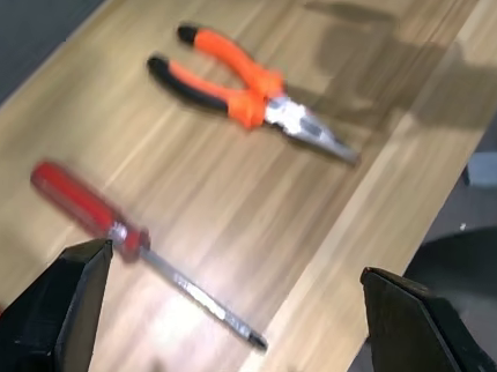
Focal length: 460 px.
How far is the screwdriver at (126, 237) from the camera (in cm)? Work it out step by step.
Physical size ~ 18.3 cm
Edges: (35, 167), (266, 344)
Size in pixels = sqrt((266 - 35)**2 + (344 - 167)**2) = 291 px
Depth = focal length * physical size / size in pixels = 460 * 18.3 / 291 = 28.9 cm
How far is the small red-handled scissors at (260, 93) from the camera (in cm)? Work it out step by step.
Physical size ~ 4.4 cm
Edges: (245, 125), (272, 70)
Size in pixels = sqrt((272 - 245)**2 + (125 - 70)**2) = 61 px
Depth = focal length * physical size / size in pixels = 460 * 4.4 / 61 = 33.2 cm
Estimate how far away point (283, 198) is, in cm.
29.7
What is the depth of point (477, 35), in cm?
32.2
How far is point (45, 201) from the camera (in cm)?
31.1
